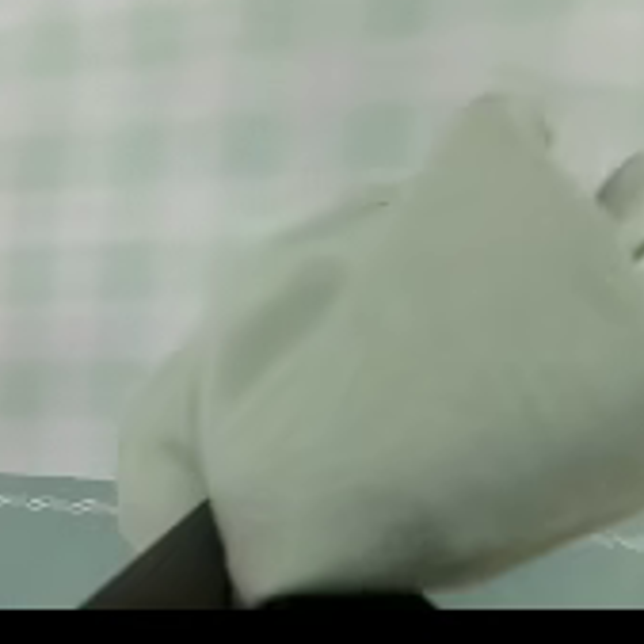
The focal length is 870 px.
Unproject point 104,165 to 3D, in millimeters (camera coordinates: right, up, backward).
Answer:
(-136, 98, -538)

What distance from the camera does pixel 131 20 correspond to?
1.774ft

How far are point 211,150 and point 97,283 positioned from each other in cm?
11.1

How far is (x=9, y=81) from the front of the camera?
57.2cm

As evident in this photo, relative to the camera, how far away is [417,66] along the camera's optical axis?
47.8cm

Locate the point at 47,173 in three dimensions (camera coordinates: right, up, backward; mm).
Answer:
(-177, 96, -552)

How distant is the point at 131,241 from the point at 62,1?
16.5cm

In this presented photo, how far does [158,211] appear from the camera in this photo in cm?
52.5

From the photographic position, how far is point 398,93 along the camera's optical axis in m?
0.48

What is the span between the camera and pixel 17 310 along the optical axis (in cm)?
56.0

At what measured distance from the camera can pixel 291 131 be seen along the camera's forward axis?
19.60 inches

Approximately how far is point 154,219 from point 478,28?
21.2cm

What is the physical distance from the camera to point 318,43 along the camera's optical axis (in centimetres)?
49.9

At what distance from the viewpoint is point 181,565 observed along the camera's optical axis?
5.70 inches

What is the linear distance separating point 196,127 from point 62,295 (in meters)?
0.14

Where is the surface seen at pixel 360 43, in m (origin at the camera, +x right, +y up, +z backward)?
(0.021, 0.154, -0.490)

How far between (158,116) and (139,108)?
1.5cm

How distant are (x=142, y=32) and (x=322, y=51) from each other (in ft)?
0.40
